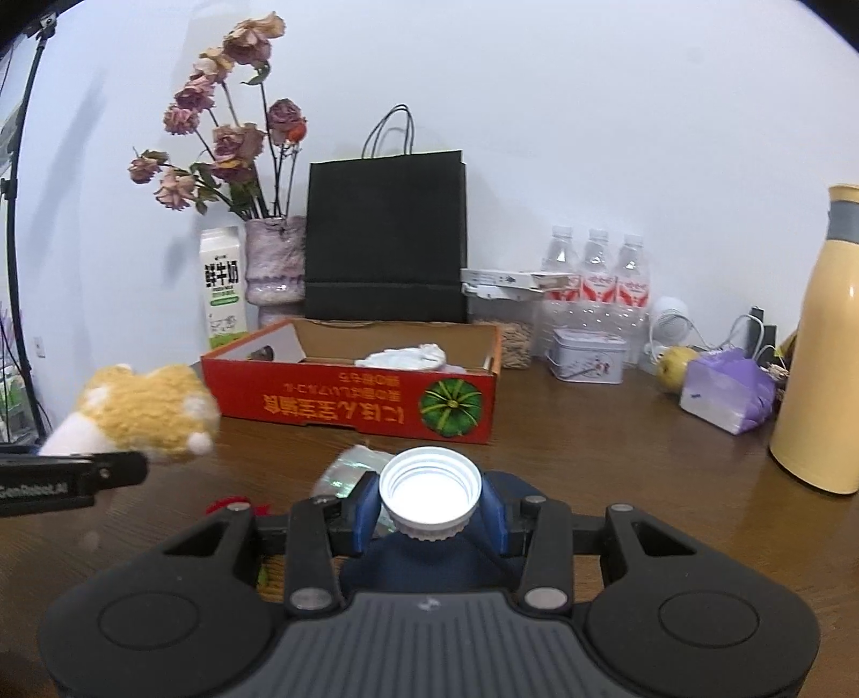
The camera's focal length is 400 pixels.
Prompt: Turn the image a quarter turn counterclockwise. Which of the cap at (428, 486) or the rose at (180, 122) would then be further right?
Response: The cap

Prompt: If a camera's view just spans the cap at (428, 486), would the black paper bag at (386, 222) at that same distance fit inside it too?
Response: No

Prompt: Which way should a wrist camera swing, right or left, to re-center its view from the white bottle at (597, 277) to the cap at (428, 486)?
Response: Left

Prompt: Does the cap at (428, 486) fail to be farther from the camera than the white bottle at (597, 277)?
Response: Yes

Prompt: Camera's view: is leftward or rightward the way to push the white bottle at (597, 277) so it ends up touching the rose at (180, 122)?
Response: Leftward

Prompt: To drag the rose at (180, 122) away from the cap at (428, 486), should I pull it leftward in the picture?
Response: Yes

